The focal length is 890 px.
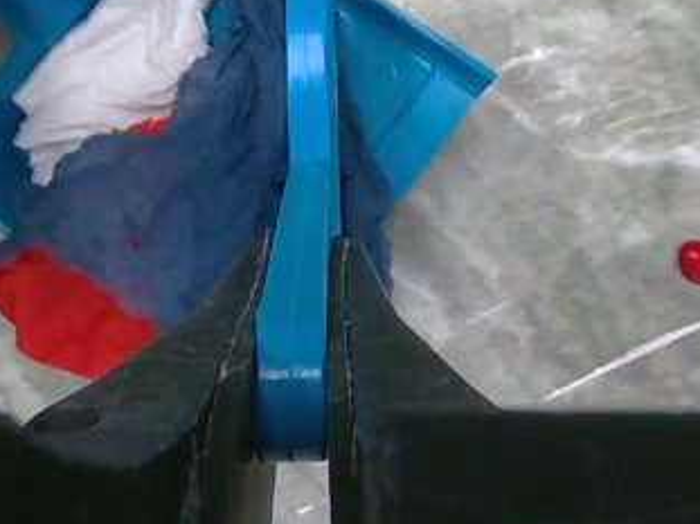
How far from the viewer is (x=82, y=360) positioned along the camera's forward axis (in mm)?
238

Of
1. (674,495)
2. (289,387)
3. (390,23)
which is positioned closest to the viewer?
(674,495)

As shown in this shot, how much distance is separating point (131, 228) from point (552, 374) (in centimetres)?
16.8

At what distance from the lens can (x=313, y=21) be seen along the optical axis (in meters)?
0.158

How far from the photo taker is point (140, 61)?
0.793ft

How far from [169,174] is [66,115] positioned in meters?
0.061

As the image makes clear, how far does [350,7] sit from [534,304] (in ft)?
0.416

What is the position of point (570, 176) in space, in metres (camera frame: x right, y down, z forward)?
(0.076, -0.030, 0.304)

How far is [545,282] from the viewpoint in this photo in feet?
1.015

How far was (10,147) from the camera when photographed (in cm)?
25.9

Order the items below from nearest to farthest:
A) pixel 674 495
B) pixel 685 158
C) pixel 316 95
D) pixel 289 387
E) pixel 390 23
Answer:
1. pixel 674 495
2. pixel 289 387
3. pixel 316 95
4. pixel 390 23
5. pixel 685 158

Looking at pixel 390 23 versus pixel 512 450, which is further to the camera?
pixel 390 23

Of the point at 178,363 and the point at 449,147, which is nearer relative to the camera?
the point at 178,363

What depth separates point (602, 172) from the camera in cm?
30.3

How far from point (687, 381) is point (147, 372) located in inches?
10.45

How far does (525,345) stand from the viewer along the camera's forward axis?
31.3cm

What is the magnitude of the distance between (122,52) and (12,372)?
0.134 meters

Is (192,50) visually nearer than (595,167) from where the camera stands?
Yes

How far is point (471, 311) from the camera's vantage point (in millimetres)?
311

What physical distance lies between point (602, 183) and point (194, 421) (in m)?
0.253

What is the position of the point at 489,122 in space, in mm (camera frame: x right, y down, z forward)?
(48, -48, 301)

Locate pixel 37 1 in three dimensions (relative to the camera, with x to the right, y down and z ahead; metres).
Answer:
(-0.091, -0.076, 0.249)

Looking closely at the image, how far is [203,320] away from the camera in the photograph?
0.104 m
